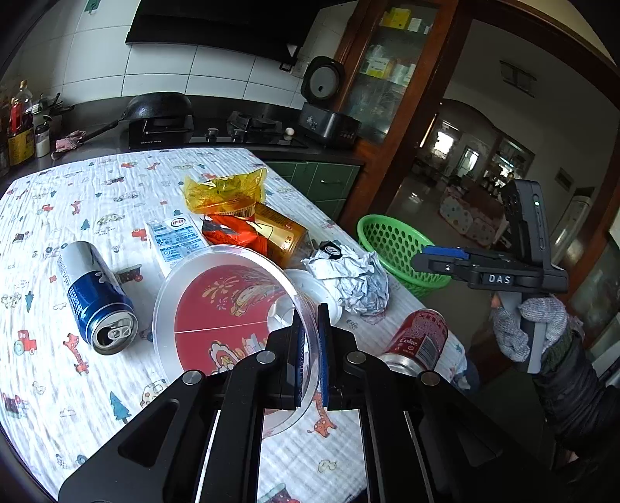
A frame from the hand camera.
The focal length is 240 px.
Of the spot at <286, 177> and the spot at <317, 406>, the one farther from the camera is the spot at <286, 177>.
From the viewpoint of this photo, the spot at <456, 214> is 11.3 feet away.
The spot at <225, 315> appears at a camera distance of 0.5 feet.
As far as I can tell, the spot at <449, 291> is 6.3 feet from the camera.
The range from the camera to the spot at <427, 173> is 16.8 feet.
From the viewpoint of this photo, the spot at <498, 199> is 11.8 feet away.
The estimated distance from the spot at <427, 173> to the spot at <317, 406> is 19.8 feet.
